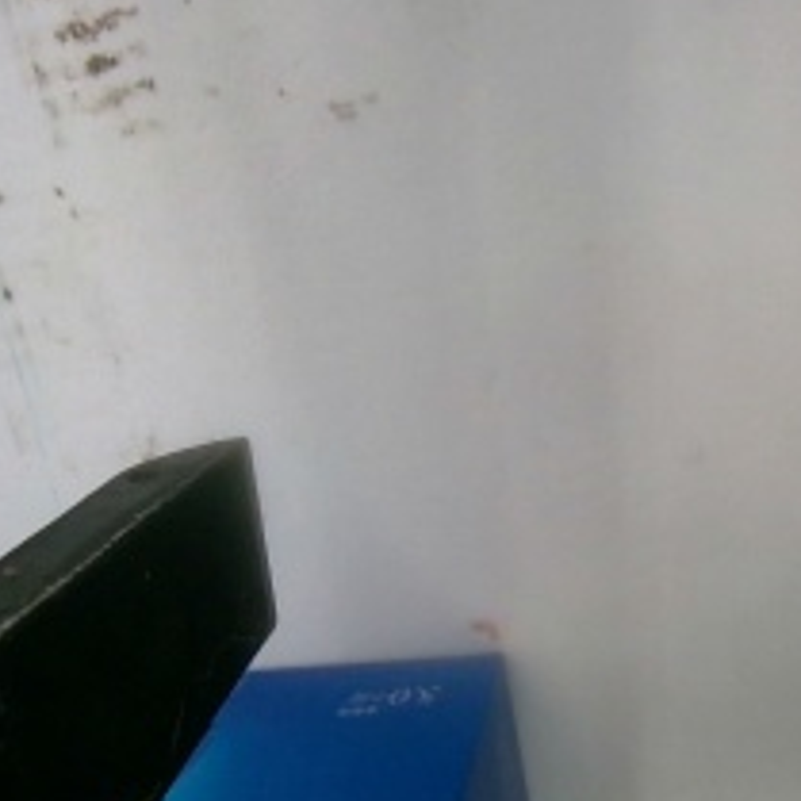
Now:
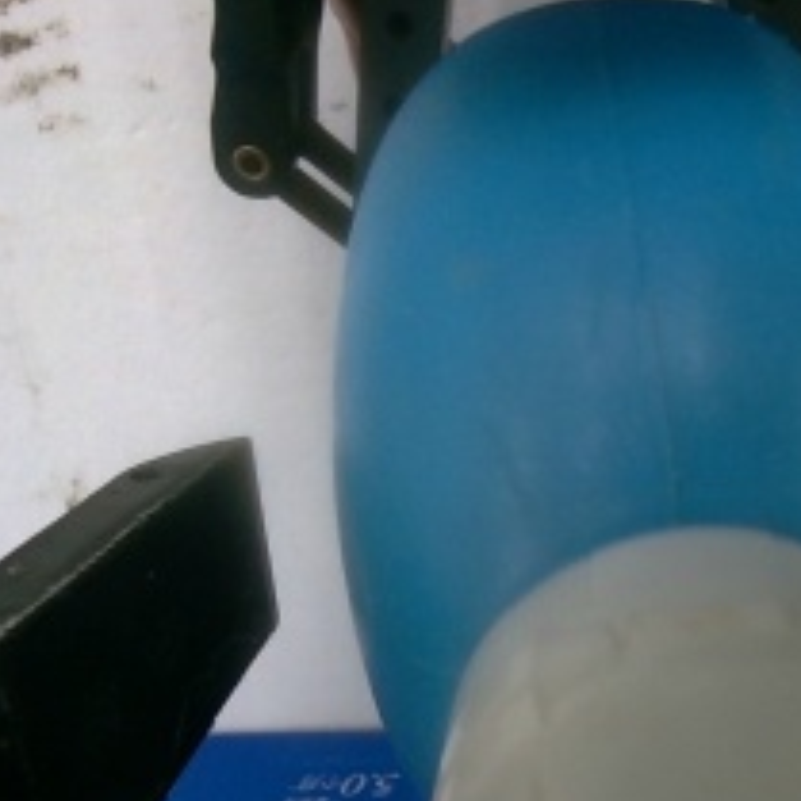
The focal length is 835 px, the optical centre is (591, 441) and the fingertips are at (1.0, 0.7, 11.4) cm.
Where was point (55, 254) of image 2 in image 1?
[135, 240]
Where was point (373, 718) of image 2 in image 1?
[419, 649]
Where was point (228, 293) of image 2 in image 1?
[278, 264]
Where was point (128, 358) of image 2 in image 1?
[195, 327]
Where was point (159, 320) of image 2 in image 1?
[222, 293]
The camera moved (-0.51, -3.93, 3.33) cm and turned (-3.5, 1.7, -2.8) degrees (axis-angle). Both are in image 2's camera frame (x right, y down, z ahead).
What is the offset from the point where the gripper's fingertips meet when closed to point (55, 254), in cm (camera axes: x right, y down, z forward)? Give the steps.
Match in image 1: (135, 240)
Lens distortion: small
Corrected for the turn = (135, 240) rotated by (3.5, -1.7, 2.8) degrees = (106, 158)
Shift in y = 158 − 254 = -96 px
Pixels from centre = 158 − 441 = -283 px
Depth = (focal length × move down − pixels from centre × move ahead) / shift = (835 × (-3.93) − (-283) × 3.33) / (-96) = (-3281.55 − (-942.39)) / (-96) = -2339.16 / (-96) = 24.4 cm
Right of the camera = (x − centre x) × depth / focal length = (55 − 591) × 24.4 / 835 = -15.7 cm
Down from the camera = (y − centre y) × depth / focal length = (254 − 441) × 24.4 / 835 = -5.5 cm
From the fingertips = (right, down, depth) − fingertips = (-15.7, -5.5, 24.4) − (1.0, 0.7, 11.4) = (-16.7, -6.2, 13.0) cm
Between the fingers? no
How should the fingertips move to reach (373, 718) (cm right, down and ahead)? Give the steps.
Match in image 1: (419, 649)
Lens distortion: small
Corrected for the turn = (419, 649) rotated by (3.5, -1.7, 2.8) degrees = (387, 588)
Shift in y = 588 − 718 = -130 px
Pixels from centre = 588 − 441 = 147 px
Depth = (focal length × move down − pixels from centre × move ahead) / shift = (835 × (-3.93) − 147 × 3.33) / (-130) = (-3281.55 − 489.51) / (-130) = -3771.06 / (-130) = 29.0 cm
Right of the camera = (x − centre x) × depth / focal length = (373 − 591) × 29.0 / 835 = -7.6 cm
Down from the camera = (y − centre y) × depth / focal length = (718 − 441) × 29.0 / 835 = 9.6 cm
From the fingertips = (right, down, depth) − fingertips = (-7.6, 9.6, 29.0) − (1.0, 0.7, 11.4) = (-8.6, 8.9, 17.6) cm
Between the fingers? no
